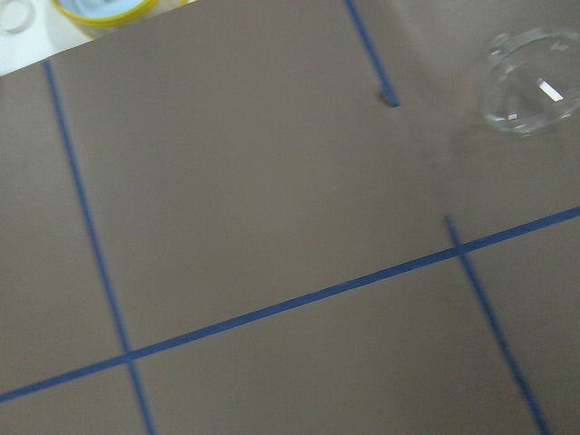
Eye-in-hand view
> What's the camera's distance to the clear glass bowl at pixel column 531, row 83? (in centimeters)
46.8 centimetres.
